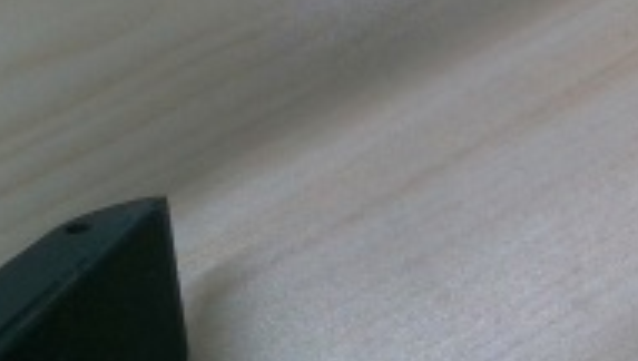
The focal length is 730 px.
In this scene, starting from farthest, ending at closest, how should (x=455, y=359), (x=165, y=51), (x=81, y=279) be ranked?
(x=165, y=51) → (x=455, y=359) → (x=81, y=279)

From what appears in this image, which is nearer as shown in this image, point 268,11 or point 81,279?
point 81,279

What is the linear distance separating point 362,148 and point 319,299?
0.087 feet

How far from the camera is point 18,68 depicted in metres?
0.14

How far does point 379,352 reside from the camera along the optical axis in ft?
0.34

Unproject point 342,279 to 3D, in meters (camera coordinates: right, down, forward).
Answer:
(0.004, 0.015, 0.111)

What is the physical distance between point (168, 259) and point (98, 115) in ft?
0.17

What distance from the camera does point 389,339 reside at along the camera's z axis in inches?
4.16

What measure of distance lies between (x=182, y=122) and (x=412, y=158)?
0.132 ft

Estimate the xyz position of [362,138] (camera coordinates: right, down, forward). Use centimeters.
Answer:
(0.8, -0.7, 12.3)

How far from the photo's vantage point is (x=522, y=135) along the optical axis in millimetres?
118

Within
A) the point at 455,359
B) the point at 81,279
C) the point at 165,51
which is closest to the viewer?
the point at 81,279

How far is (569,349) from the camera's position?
10.0 cm

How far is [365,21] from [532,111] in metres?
0.04

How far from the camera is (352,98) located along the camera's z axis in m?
0.13

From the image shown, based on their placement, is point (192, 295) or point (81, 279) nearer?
point (81, 279)

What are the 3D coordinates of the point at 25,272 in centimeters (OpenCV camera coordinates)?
(-2.8, 0.9, 7.6)

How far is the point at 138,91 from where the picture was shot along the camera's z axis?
135 millimetres

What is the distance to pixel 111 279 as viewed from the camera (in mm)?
79

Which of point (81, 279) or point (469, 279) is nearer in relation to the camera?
point (81, 279)

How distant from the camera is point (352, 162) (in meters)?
0.12

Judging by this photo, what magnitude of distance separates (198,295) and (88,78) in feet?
0.16

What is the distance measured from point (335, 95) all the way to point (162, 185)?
0.03m
